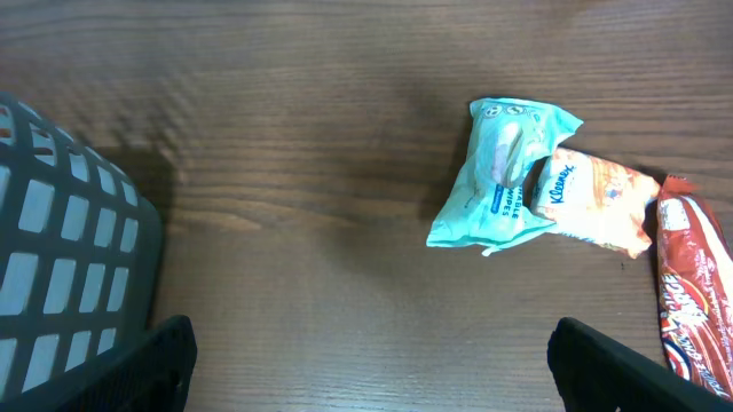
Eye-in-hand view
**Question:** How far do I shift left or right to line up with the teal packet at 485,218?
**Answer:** Roughly 71 mm to the right.

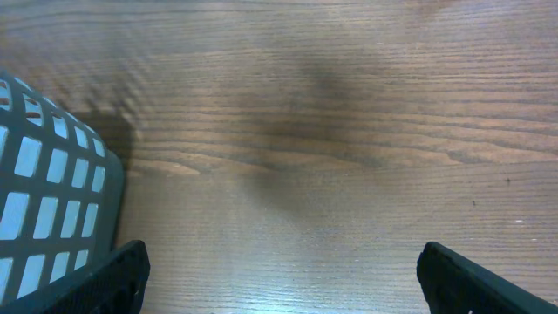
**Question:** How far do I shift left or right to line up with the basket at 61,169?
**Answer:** Roughly 150 mm to the left.

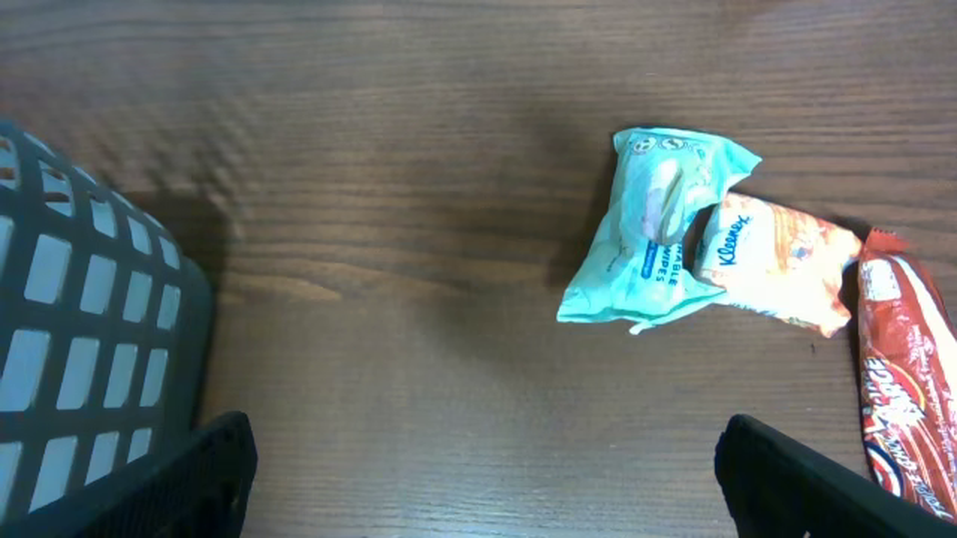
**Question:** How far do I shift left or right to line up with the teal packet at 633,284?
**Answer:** Roughly 71 mm to the right.

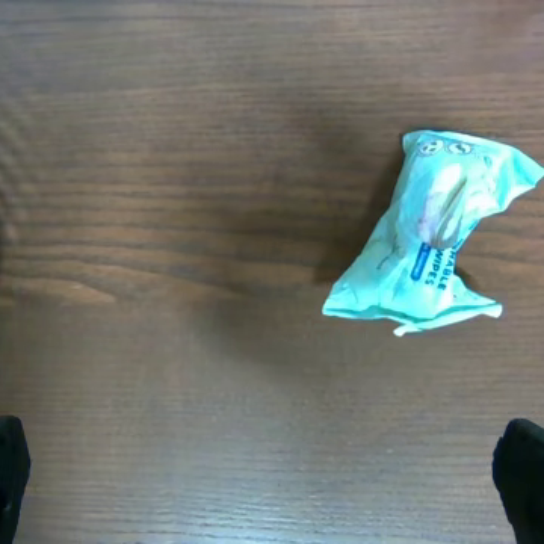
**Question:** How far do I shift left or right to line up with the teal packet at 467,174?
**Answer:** Roughly 104 mm to the right.

